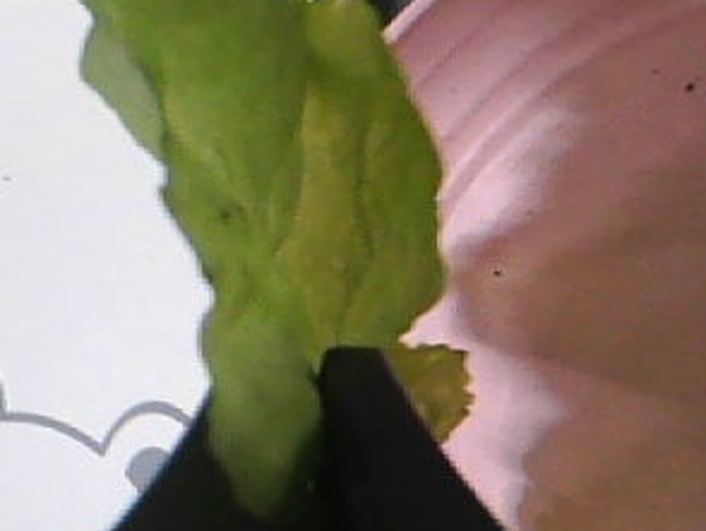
(1) State how much farther from the camera the surface at [618, 109] is than the surface at [109, 22]. Answer in millimeters. Tell me briefly.
Solution: 96 mm, approximately.
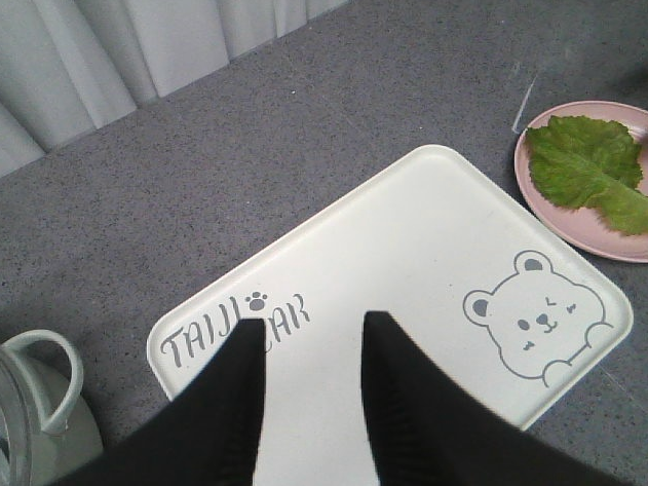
(2) State how much farther from the camera the surface at [327, 198] is than the surface at [423, 385]. Answer in millimeters. Tell me briefly.
Solution: 447 mm, approximately.
